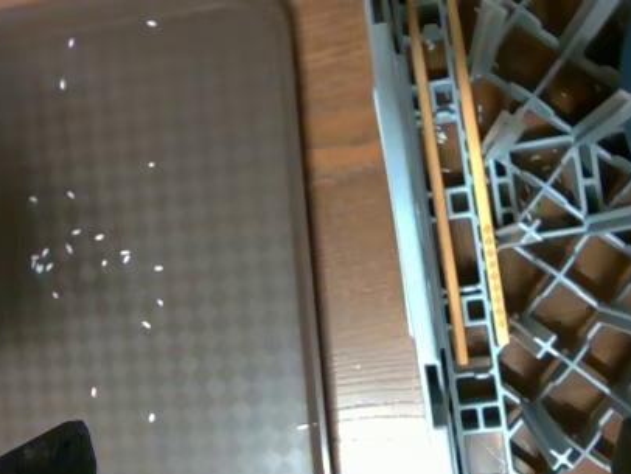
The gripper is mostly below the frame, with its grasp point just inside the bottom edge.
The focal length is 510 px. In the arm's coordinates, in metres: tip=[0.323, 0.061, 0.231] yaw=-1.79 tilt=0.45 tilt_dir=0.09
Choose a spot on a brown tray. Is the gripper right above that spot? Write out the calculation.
Brown tray: at (98, 111)
Spot straight below the gripper: (411, 330)
Offset right in the picture ≈ -0.222 m
Offset up in the picture ≈ 0.151 m
Picture right, in the arm's axes = (cos(yaw), sin(yaw)) = (cos(-1.79), sin(-1.79)) = (-0.217, -0.976)
Picture up, in the arm's axes = (-sin(yaw), cos(yaw)) = (0.976, -0.217)
Move = offset right * picture right + offset up * picture up = -0.222 * (-0.217, -0.976) + 0.151 * (0.976, -0.217) = (0.196, 0.184) m
Goal = tip + move = (0.323, 0.061) + (0.196, 0.184) = (0.519, 0.245) m
Distance to move = sqrt(0.196^2 + 0.184^2) = 0.269 m
Lined up (within 0.02 m)? 0.269 >= 0.02, so no
